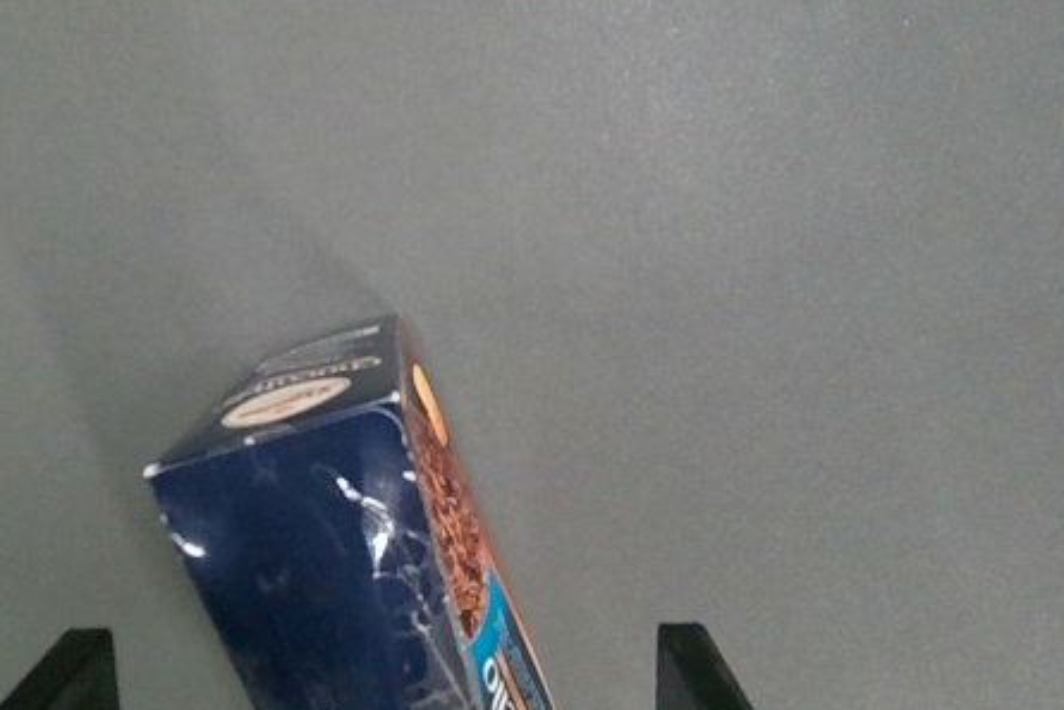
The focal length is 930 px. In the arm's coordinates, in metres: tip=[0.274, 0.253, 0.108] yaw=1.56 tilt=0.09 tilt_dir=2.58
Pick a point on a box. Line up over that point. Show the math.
Box: at (369, 582)
Going straight down, the gripper lands at: (378, 627)
Error right in the picture ≈ 0.000 m
Error up in the picture ≈ 0.020 m
Picture right, in the arm's axes = (cos(yaw), sin(yaw)) = (cos(1.56), sin(1.56)) = (0.011, 1.000)
Picture up, in the arm's axes = (-sin(yaw), cos(yaw)) = (-1.000, 0.011)
Move = error right · picture right + error up · picture up = 0.000 · (0.011, 1.000) + 0.020 · (-1.000, 0.011) = (-0.020, 0.000) m
New position = tip + move = (0.274, 0.253) + (-0.020, 0.000) = (0.254, 0.253) m
Length of the move = √((-0.020)² + 0.000²) = 0.02000 m
Lined up before the move (within 0.02 m)? 0.02000 ≥ 0.02, so no
